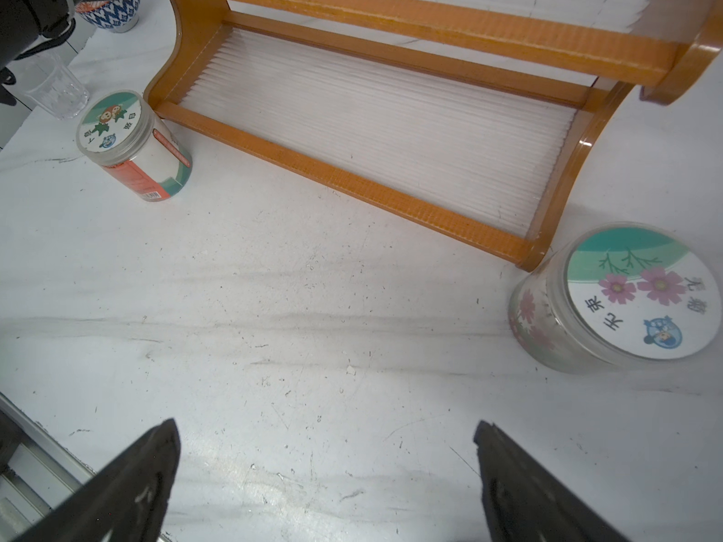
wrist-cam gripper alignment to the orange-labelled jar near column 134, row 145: 202 mm to the left, 51 mm up
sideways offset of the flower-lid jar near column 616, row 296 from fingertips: 171 mm to the right
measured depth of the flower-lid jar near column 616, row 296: 181 mm
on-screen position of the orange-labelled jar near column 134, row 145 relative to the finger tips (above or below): above
